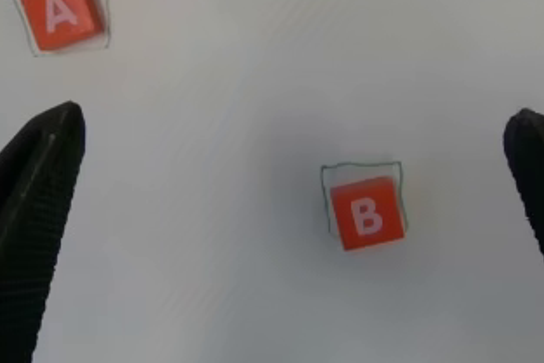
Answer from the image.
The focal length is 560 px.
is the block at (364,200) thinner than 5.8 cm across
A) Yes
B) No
A
